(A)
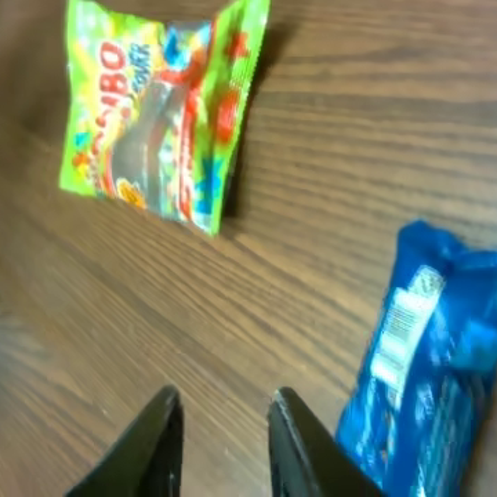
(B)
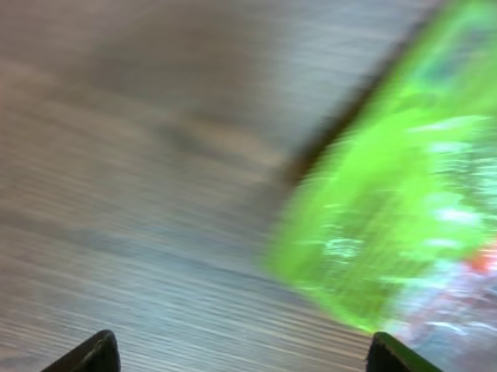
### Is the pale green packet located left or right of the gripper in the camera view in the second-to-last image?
left

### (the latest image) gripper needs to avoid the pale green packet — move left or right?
left

